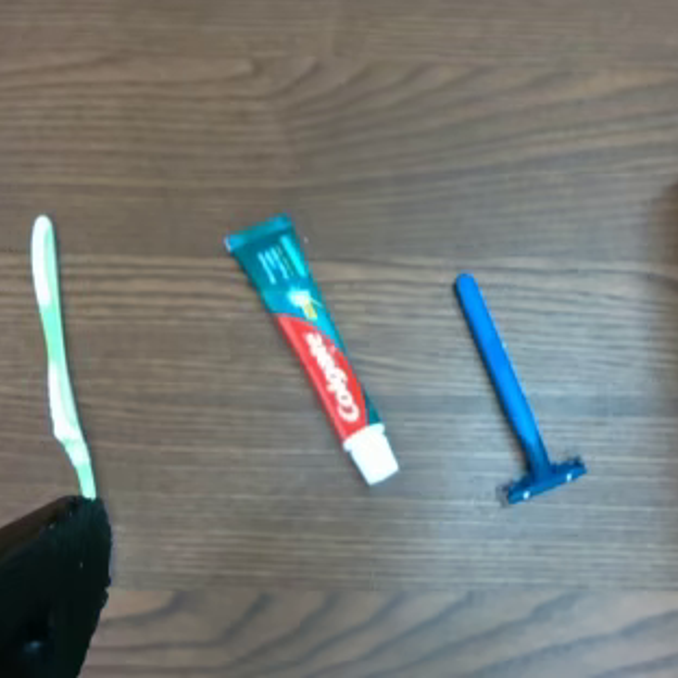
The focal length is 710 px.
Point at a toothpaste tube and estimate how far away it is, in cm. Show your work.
Pixel: (268, 250)
Endpoints: (253, 226), (396, 470)
Size in pixels = √((396 - 253)² + (470 - 226)²) = 283 px
Physical size ≈ 14.4 cm
Distance = focal length · physical size / size in pixels = 710 · 14.4 / 283 = 36.1 cm
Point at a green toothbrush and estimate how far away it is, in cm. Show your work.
Pixel: (44, 244)
Endpoints: (35, 221), (78, 483)
Size in pixels = √((78 - 35)² + (483 - 221)²) = 266 px
Physical size ≈ 13.5 cm
Distance = focal length · physical size / size in pixels = 710 · 13.5 / 266 = 36.0 cm
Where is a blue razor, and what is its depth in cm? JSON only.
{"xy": [548, 474], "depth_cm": 33.4}
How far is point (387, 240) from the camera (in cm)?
37.4
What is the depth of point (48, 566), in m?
0.081
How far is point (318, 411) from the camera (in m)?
0.345
